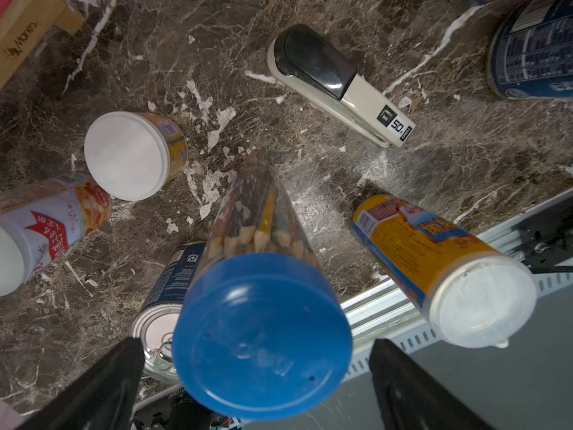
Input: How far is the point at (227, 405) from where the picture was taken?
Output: Around 83 mm.
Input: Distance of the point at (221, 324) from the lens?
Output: Looks like 77 mm.
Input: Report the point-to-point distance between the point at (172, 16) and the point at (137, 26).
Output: About 35 mm apart.
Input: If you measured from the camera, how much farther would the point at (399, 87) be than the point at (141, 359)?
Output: That's about 174 mm.
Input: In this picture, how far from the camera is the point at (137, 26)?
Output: That's 209 mm.
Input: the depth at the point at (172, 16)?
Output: It's about 211 mm away.
